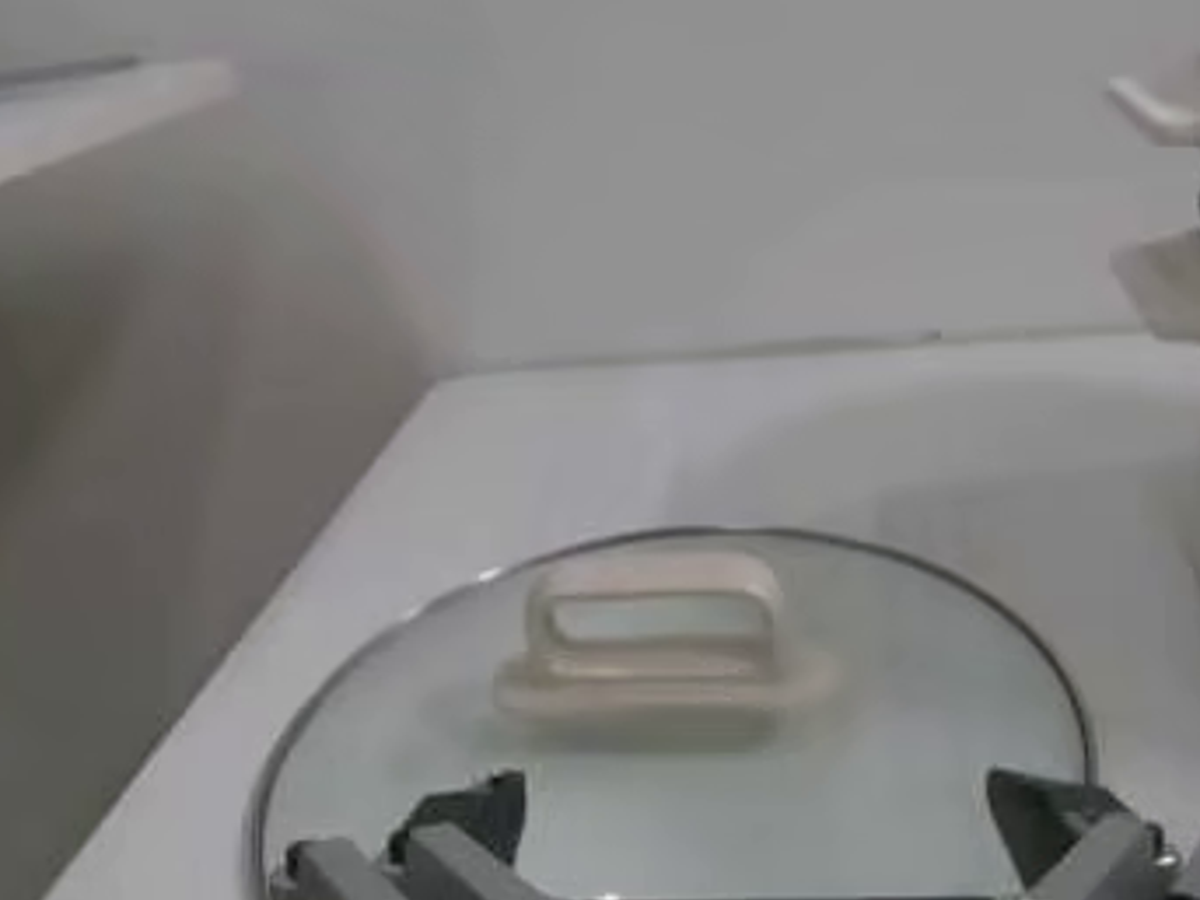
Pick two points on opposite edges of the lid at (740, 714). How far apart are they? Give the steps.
Physical span: about 28.8 cm
Edge pixels: (299, 714), (1079, 714)
Span in the image = 1079 - 299 = 780 px
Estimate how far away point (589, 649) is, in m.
0.396
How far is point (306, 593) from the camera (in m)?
0.525
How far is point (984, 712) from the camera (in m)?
0.402
